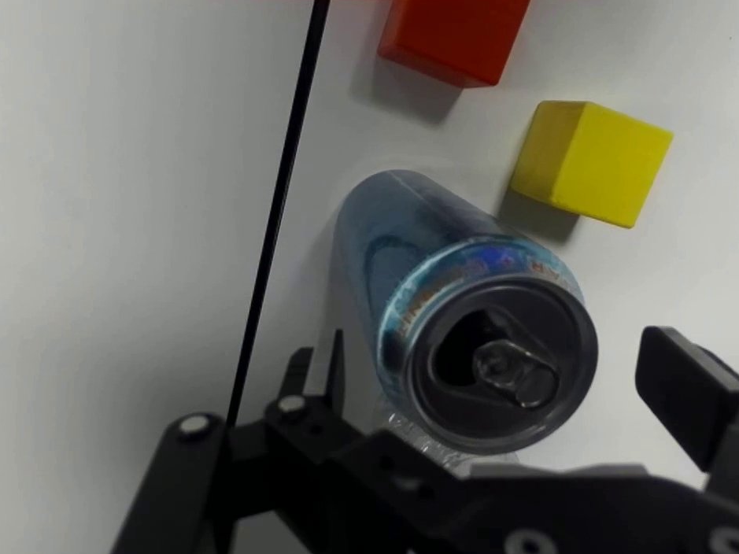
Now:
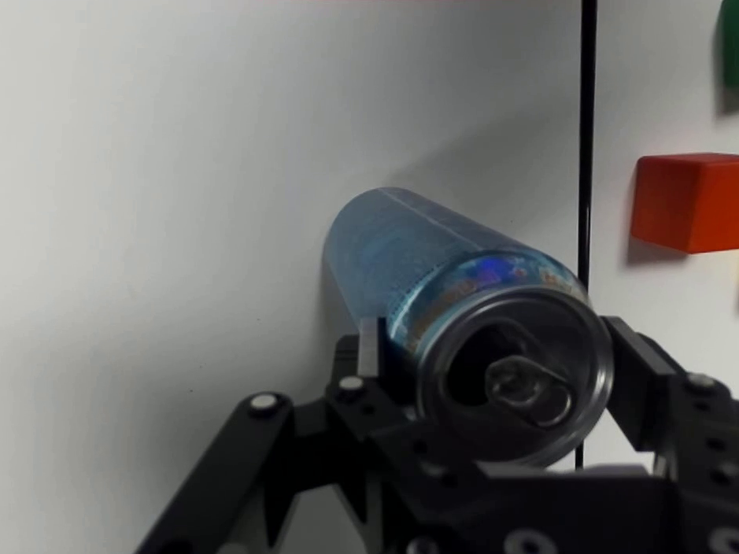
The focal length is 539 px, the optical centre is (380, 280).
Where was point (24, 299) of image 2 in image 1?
out of view
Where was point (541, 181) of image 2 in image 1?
out of view
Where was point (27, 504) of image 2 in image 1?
out of view
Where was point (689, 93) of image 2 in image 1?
out of view
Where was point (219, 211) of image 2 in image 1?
out of view
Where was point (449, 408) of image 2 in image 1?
moved
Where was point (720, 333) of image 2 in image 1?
hidden
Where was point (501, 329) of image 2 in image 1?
moved
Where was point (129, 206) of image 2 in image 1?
out of view
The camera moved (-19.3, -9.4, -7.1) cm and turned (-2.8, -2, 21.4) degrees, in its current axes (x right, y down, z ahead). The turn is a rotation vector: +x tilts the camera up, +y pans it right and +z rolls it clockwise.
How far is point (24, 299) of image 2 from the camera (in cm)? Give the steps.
Match in image 1: out of view, so can't triangulate
Depth ≈ 26.5 cm
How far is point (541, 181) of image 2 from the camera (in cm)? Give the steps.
Match in image 1: out of view, so can't triangulate
Depth ≈ 31.2 cm
